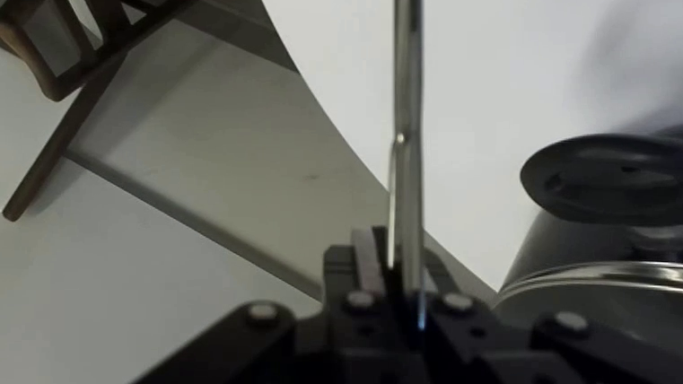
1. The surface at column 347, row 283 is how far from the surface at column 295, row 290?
Around 45.3 inches, point to point.
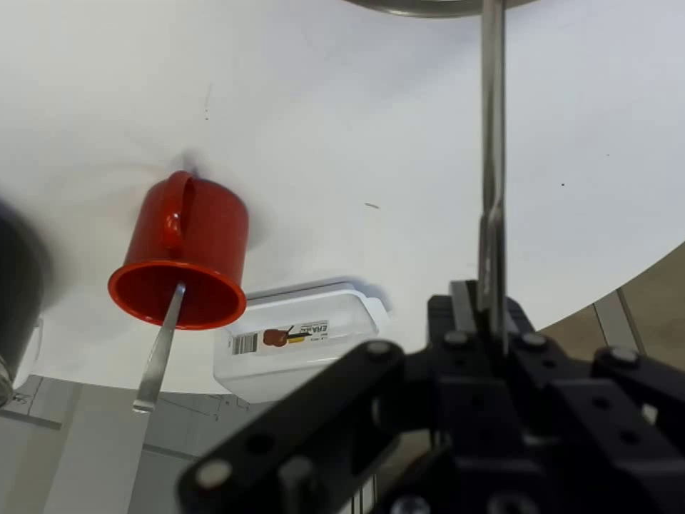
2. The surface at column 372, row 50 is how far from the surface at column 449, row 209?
Around 5.8 inches, point to point.
